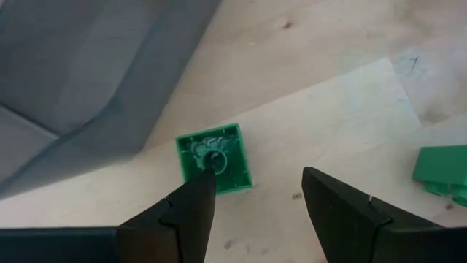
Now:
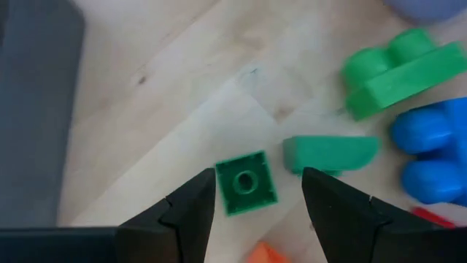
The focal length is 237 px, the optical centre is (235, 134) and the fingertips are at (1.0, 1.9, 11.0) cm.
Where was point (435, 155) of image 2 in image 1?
out of view
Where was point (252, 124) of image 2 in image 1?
[392, 116]
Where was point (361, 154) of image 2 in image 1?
out of view
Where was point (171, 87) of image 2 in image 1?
[316, 43]
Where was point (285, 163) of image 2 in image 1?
[414, 173]
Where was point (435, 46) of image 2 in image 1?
out of view
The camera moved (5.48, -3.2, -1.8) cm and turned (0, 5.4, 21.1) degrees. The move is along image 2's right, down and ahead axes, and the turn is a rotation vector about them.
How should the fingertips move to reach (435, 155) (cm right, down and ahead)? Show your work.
In image 1: out of view, so can't triangulate
Depth by eye ~ 13.9 cm
Right of the camera ~ 11.9 cm
Down from the camera ~ 1.3 cm
From the fingertips = (right, down, depth) - fingertips = (11.9, 1.3, 13.9) - (1.0, 1.9, 11.0) = (10.9, -0.6, 2.9) cm
Would closing now pinch that exact spot? no
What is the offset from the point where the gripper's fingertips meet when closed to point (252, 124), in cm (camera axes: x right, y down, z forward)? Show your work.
In image 1: (392, 116)
Lens distortion: small
With the camera's turn undone = (392, 116) rotated by (0, -5.4, -21.1) degrees = (346, 68)
Disparity in x = 346 - 252 = 94 px
Pixels from centre = 346 - 235 = 111 px
Depth = (focal length * move right - pixels from centre * move ahead) / disparity = (237 * 5.48 - 111 * (-1.8)) / 94 = (1298.76 - (-199.8)) / 94 = 1498.56 / 94 = 15.9 cm
Right of the camera = (x - centre x) * depth / focal length = (252 - 235) * 15.9 / 237 = 1.1 cm
Down from the camera = (y - centre y) * depth / focal length = (124 - 134) * 15.9 / 237 = -0.7 cm
From the fingertips = (right, down, depth) - fingertips = (1.1, -0.7, 15.9) - (1.0, 1.9, 11.0) = (0.1, -2.6, 4.9) cm
Would closing now pinch that exact spot? no
